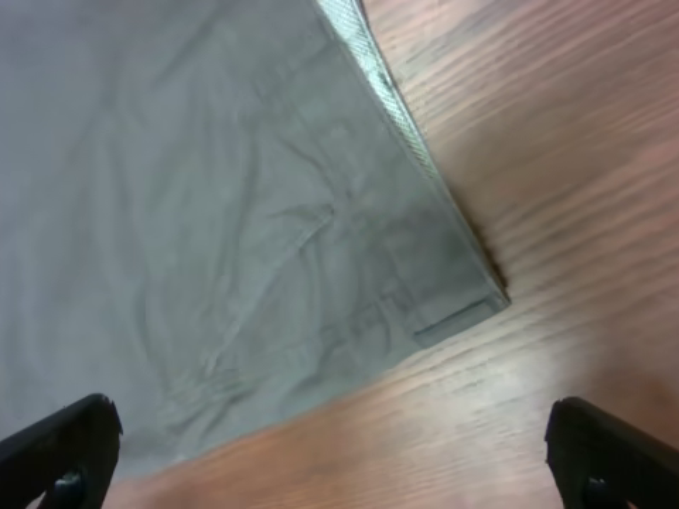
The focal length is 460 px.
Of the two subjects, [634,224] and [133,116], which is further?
[133,116]

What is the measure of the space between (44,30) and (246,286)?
7.36 inches

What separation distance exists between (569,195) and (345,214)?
4.36 inches

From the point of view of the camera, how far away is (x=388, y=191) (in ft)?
0.789

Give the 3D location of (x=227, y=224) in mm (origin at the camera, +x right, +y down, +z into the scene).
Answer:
(-66, -18, 267)

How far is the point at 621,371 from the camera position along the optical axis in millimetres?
240

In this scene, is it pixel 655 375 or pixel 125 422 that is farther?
pixel 125 422

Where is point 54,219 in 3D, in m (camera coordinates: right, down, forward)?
(-0.186, -0.023, 0.295)

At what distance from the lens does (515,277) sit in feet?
0.783

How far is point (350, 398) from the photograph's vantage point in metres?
0.284

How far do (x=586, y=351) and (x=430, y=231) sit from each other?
0.339 feet

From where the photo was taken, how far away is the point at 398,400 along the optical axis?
27.7 centimetres

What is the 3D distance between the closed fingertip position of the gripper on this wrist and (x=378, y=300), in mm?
167

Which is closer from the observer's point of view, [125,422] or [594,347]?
[594,347]

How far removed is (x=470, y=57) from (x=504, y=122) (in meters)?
0.034

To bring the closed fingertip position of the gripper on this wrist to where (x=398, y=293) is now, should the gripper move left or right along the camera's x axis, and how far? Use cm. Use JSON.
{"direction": "right", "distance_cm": 3.4}

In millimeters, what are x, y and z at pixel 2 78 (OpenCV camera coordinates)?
(-205, -107, 273)

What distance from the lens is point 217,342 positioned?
295mm

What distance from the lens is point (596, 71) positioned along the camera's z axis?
20.3 centimetres

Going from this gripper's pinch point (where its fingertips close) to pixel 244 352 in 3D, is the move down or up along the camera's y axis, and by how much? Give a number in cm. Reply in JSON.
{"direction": "down", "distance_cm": 2.8}

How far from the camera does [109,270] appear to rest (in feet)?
0.975

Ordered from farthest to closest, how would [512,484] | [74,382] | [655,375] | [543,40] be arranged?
[74,382] → [512,484] → [655,375] → [543,40]

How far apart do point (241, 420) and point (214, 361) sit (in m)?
0.046

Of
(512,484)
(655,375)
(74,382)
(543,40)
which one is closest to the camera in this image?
(543,40)

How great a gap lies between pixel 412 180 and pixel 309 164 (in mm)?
55

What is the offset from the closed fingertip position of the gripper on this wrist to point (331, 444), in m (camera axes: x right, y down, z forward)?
(-0.003, 0.089, 0.203)

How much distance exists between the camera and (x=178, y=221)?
0.897 ft
